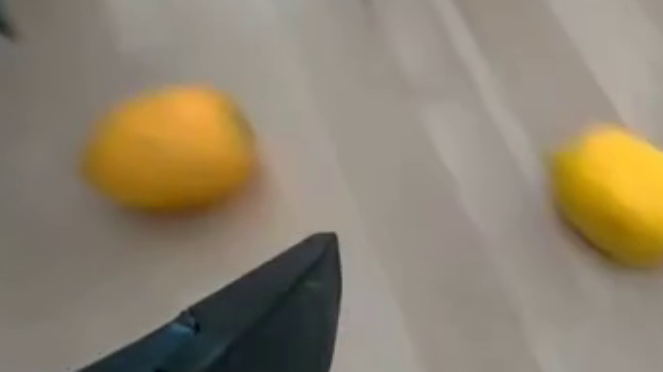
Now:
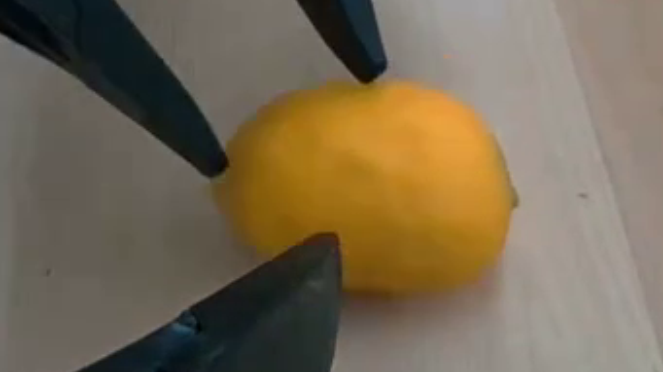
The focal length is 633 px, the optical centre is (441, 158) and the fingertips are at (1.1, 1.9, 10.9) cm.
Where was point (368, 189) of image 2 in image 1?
[164, 151]
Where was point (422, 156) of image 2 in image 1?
[188, 128]
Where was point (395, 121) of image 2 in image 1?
[168, 112]
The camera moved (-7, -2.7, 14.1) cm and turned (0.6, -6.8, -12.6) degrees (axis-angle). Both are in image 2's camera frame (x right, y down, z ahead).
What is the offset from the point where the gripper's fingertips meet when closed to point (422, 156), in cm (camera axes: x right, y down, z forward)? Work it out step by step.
In image 1: (188, 128)
Lens distortion: small
With the camera's turn undone = (188, 128) rotated by (-0.6, 6.8, 12.6) degrees = (282, 91)
Disparity in x = 282 - 422 = -140 px
Pixels from centre = 282 - 441 = -159 px
Depth = (focal length × move right - pixels from centre × move ahead) / disparity = (633 × (-7) - (-159) × 14.1) / (-140) = (-4431 - (-2241.9)) / (-140) = -2189.1 / (-140) = 15.6 cm
Right of the camera = (x - centre x) × depth / focal length = (422 - 441) × 15.6 / 633 = -0.5 cm
Down from the camera = (y - centre y) × depth / focal length = (156 - 158) × 15.6 / 633 = 0.0 cm
Offset = (right, down, depth) - fingertips = (-0.5, 0.0, 15.6) - (1.1, 1.9, 10.9) = (-1.6, -1.9, 4.7) cm
If I closed now, would that point be between the fingertips? no
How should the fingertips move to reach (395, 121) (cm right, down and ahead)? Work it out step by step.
In image 1: (168, 112)
Lens distortion: small
With the camera's turn undone = (168, 112) rotated by (-0.6, 6.8, 12.6) degrees = (268, 72)
Disparity in x = 268 - 395 = -127 px
Pixels from centre = 268 - 441 = -173 px
Depth = (focal length × move right - pixels from centre × move ahead) / disparity = (633 × (-7) - (-173) × 14.1) / (-127) = (-4431 - (-2439.3)) / (-127) = -1991.7 / (-127) = 15.7 cm
Right of the camera = (x - centre x) × depth / focal length = (395 - 441) × 15.7 / 633 = -1.1 cm
Down from the camera = (y - centre y) × depth / focal length = (121 - 158) × 15.7 / 633 = -0.9 cm
Offset = (right, down, depth) - fingertips = (-1.1, -0.9, 15.7) - (1.1, 1.9, 10.9) = (-2.2, -2.8, 4.8) cm
If I closed now, would that point be between the fingertips? no
